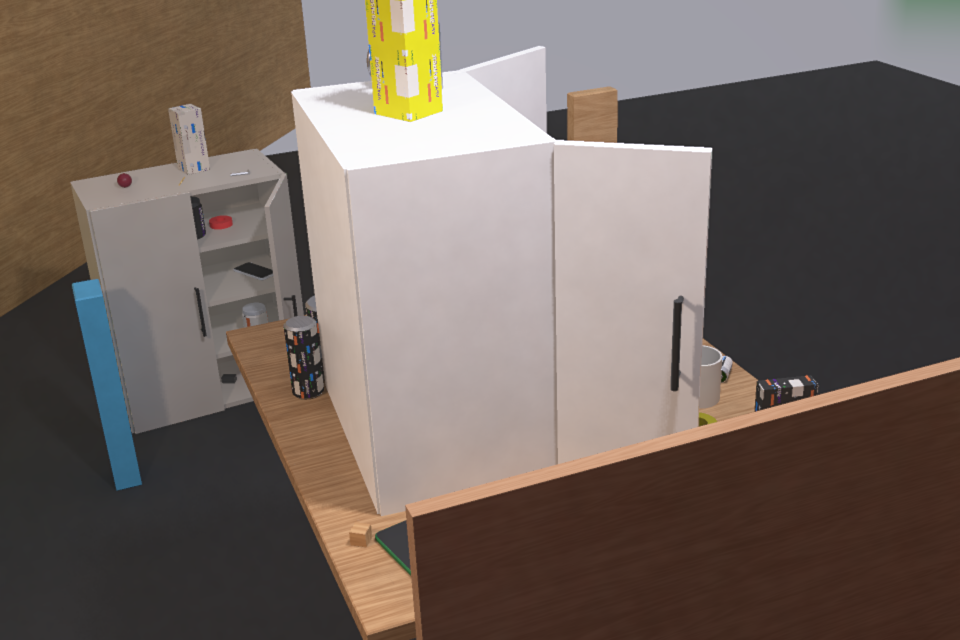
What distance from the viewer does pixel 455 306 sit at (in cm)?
149.6

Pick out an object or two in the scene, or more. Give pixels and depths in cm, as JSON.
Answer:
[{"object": "block", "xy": [360, 534], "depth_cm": 152.8}]

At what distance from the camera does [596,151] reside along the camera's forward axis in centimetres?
142.5

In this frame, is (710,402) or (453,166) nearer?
(453,166)

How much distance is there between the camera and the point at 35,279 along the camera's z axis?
4.509m

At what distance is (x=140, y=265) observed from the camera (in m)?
3.327

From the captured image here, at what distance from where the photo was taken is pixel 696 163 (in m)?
1.394

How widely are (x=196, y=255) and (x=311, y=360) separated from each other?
1645 mm

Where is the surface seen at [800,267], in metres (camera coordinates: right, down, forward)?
(1.250, -0.205, 4.447)

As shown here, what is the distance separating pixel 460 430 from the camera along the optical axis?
1.579 m

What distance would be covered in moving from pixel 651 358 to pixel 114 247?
2177 mm

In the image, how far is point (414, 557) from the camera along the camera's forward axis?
1.018 m

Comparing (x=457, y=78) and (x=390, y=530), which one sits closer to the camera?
(x=390, y=530)

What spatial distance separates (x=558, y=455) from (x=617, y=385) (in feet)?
0.498

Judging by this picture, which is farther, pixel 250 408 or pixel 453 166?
pixel 250 408

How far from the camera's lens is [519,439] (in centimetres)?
161.6

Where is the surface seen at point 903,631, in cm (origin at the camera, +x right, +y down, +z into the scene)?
(49.5, 36.4, 133.2)

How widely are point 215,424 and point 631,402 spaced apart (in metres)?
2.256
